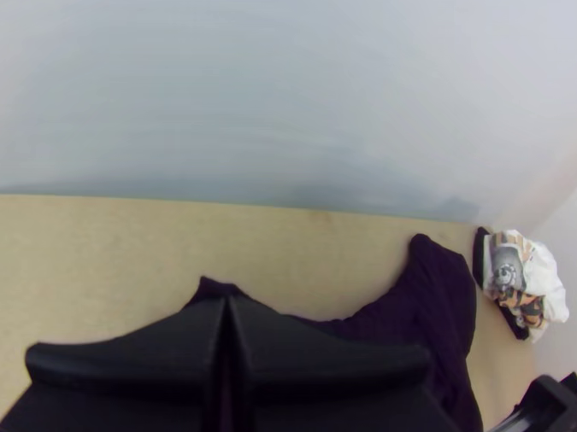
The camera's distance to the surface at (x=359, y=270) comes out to 0.421 m.
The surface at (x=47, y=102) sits 0.216 m from the camera.
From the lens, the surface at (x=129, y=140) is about 0.299 m away.
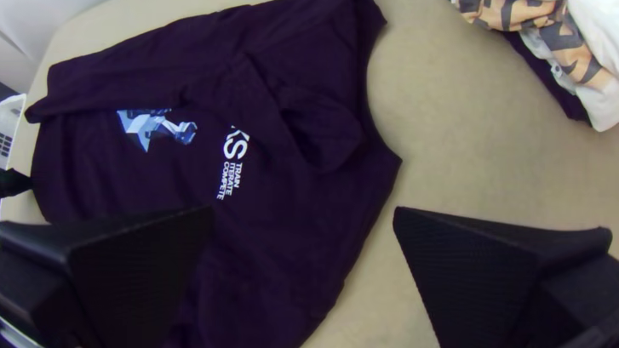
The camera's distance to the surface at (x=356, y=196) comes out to 0.257 m.
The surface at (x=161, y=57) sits 0.351 m from the camera.
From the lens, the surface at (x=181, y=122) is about 0.327 m away.
